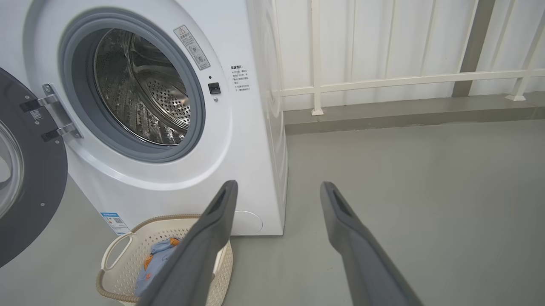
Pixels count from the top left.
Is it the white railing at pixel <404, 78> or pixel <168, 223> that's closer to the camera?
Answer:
pixel <168, 223>
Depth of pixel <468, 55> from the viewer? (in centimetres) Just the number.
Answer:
101.9
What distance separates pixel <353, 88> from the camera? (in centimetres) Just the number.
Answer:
112.4
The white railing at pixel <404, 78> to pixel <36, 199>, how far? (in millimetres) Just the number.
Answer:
1449
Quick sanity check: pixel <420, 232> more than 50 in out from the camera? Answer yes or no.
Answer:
No.
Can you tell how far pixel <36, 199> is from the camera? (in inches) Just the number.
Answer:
16.6
